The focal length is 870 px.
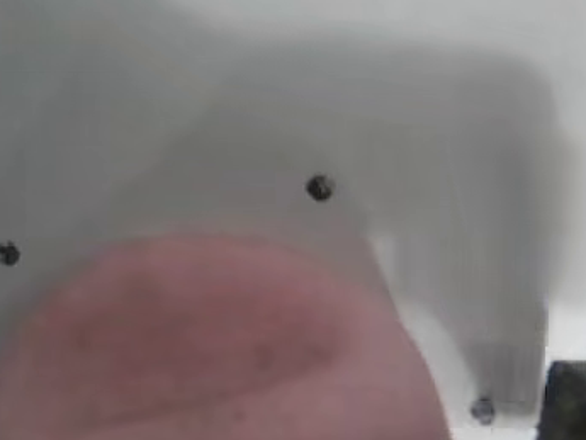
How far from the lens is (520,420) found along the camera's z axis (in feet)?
0.474

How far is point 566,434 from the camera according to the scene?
0.118 m

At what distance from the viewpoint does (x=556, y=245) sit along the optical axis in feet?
0.438

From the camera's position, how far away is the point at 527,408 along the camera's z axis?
0.471 ft

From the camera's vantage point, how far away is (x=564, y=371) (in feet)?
0.390
